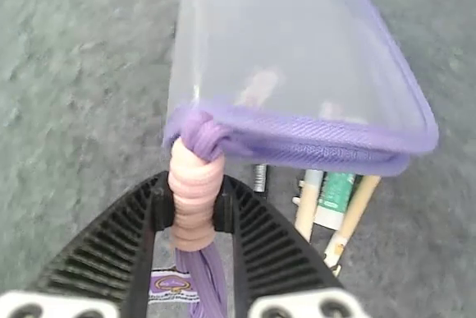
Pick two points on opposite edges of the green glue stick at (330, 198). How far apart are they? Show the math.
Actual size ≈ 2.0 cm
Edges: (320, 195), (347, 203)
Size in the image = √((347 - 320)² + (203 - 195)²) = 28 px
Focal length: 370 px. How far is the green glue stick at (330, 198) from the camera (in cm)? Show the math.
Depth = focal length × actual size / size in the image = 370 × 2.0 / 28 = 26.4 cm
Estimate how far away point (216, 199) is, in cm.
12.7
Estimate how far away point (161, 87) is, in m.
0.29
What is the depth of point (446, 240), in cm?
28.3
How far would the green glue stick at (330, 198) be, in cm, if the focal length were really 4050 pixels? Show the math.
Depth = focal length × actual size / size in the image = 4050 × 2.0 / 28 = 289.3 cm
